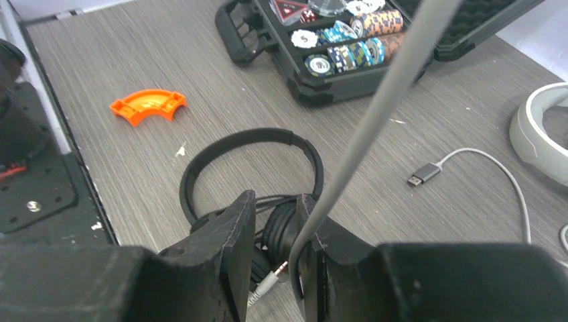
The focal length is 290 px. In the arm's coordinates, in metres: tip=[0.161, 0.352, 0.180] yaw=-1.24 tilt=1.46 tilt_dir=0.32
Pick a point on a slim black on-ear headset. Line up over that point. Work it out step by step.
Slim black on-ear headset: at (274, 238)
Where the gripper would land: (264, 260)
Offset right in the picture ≈ 0.008 m
Offset up in the picture ≈ 0.017 m
Picture right, in the arm's axes = (cos(yaw), sin(yaw)) = (cos(-1.24), sin(-1.24)) = (0.325, -0.946)
Picture up, in the arm's axes = (-sin(yaw), cos(yaw)) = (0.946, 0.325)
Move = offset right × picture right + offset up × picture up = 0.008 × (0.325, -0.946) + 0.017 × (0.946, 0.325) = (0.019, -0.002) m
Target = tip + move = (0.161, 0.352) + (0.019, -0.002) = (0.180, 0.350) m
Distance to move = √(0.019² + (-0.002)²) = 0.019 m
Lined up already (within 0.02 m)? 0.019 < 0.02, so yes
